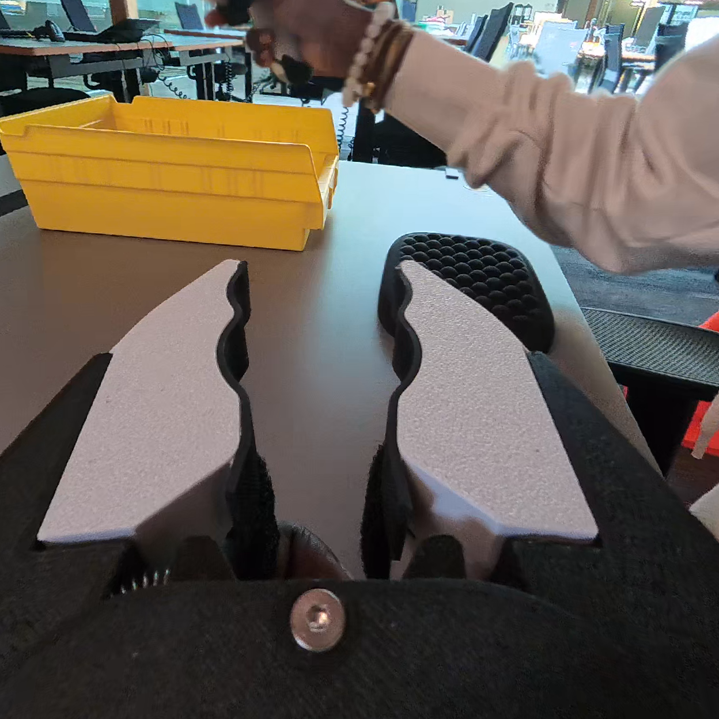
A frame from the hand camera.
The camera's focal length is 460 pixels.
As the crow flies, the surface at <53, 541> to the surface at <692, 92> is 39 centimetres.
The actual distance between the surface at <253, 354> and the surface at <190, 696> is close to 26 centimetres.
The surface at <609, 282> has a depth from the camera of 206 centimetres.
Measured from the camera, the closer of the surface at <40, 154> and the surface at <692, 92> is the surface at <692, 92>.
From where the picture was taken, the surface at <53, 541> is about 6 centimetres away.
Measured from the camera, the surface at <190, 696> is 5 centimetres away.
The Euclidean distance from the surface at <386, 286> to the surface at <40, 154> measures 33 centimetres.
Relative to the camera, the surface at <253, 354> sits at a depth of 30 centimetres.
